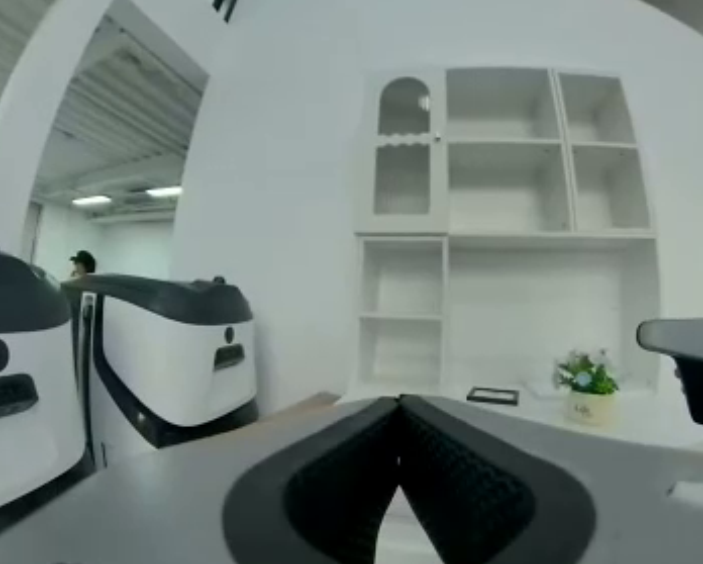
(1) In this picture, how far from the camera is the spot at pixel (518, 102)?
Solution: 1.016 meters
(2) Depth of the spot at pixel (287, 393) from the viewer?
Solution: 1.316 meters
(3) I'm trying to tell which is farther from the camera, the spot at pixel (528, 33) or the spot at pixel (443, 383).
Solution: the spot at pixel (528, 33)
(4) Find the depth of the spot at pixel (350, 306).
Solution: 1.248 meters
(5) Where along the depth axis is the spot at pixel (489, 193), counting from the camera?
Solution: 1.086 meters
(6) From this vantage point, how far off is the spot at pixel (495, 104)?
Solution: 1.055 meters
(7) The spot at pixel (489, 193) is how far from the spot at pixel (495, 104)?
Solution: 0.407 meters
